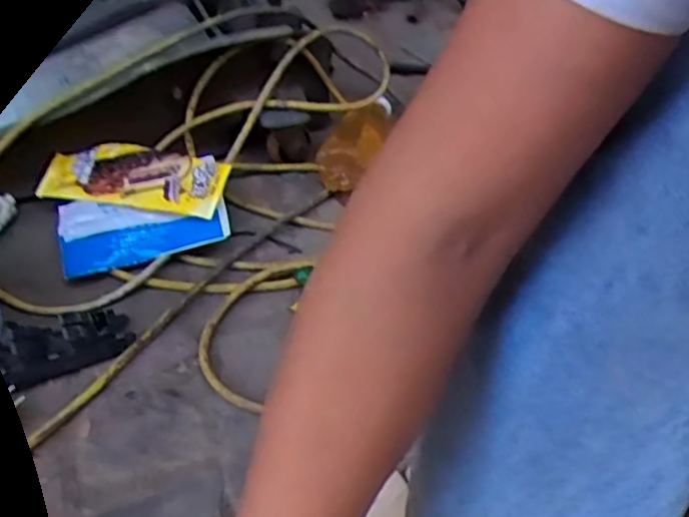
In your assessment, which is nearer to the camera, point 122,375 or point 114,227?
point 122,375

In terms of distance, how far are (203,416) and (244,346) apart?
0.270 ft

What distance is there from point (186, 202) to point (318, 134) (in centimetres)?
25.4

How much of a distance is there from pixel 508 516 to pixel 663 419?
0.296 feet

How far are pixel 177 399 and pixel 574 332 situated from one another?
15.99 inches

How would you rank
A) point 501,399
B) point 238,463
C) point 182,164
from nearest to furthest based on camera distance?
point 501,399, point 238,463, point 182,164

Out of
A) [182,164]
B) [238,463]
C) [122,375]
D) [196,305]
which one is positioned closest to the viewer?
[238,463]

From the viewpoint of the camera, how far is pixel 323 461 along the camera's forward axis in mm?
255

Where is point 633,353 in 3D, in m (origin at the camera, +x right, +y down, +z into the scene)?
(0.111, 0.036, 0.244)

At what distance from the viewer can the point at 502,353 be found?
11.55 inches

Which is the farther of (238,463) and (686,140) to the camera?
(238,463)

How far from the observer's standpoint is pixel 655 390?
24.6cm

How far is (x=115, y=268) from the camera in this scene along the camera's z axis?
667mm

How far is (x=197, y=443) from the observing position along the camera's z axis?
0.540 meters

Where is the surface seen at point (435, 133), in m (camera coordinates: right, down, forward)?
(0.032, -0.044, 0.226)

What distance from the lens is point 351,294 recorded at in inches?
9.70

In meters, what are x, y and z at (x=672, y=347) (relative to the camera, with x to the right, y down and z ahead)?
(0.122, 0.033, 0.236)

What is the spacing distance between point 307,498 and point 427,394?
0.210 feet

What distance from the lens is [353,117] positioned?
0.778m

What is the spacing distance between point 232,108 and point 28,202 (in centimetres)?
25.7

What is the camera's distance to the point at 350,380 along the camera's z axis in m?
0.252

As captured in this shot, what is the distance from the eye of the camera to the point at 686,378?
23.9cm
